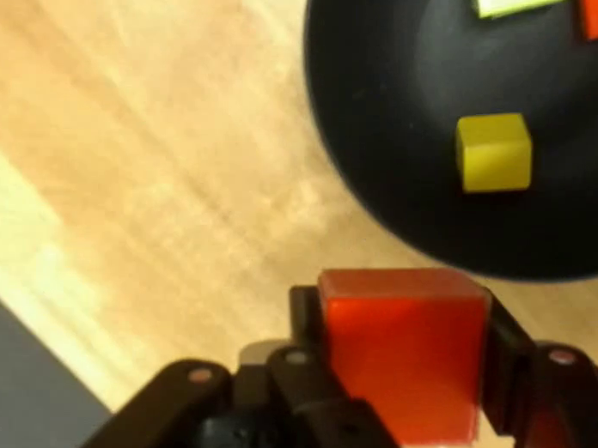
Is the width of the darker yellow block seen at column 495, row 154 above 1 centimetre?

Yep.

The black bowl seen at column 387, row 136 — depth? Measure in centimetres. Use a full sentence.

The z-distance from the camera to the black bowl seen at column 387, row 136 is 27.4 centimetres.

